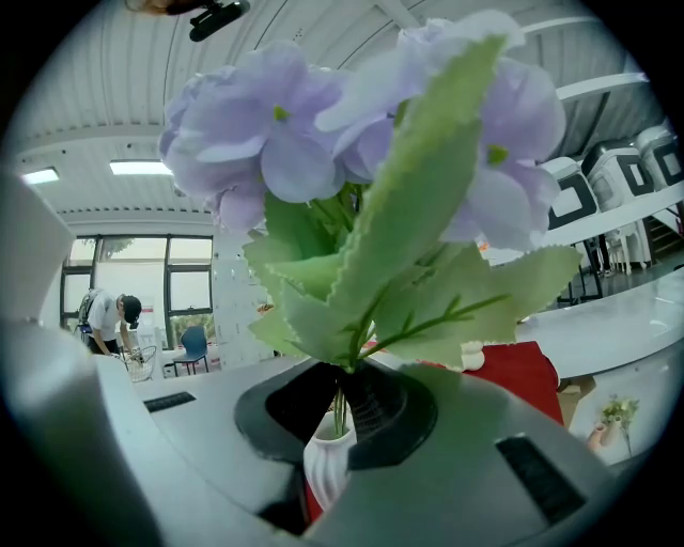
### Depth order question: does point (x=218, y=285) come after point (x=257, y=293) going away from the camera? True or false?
false

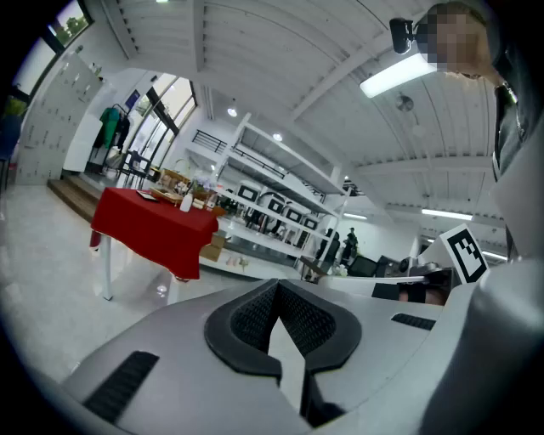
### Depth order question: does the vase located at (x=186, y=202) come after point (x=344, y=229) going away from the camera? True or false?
false

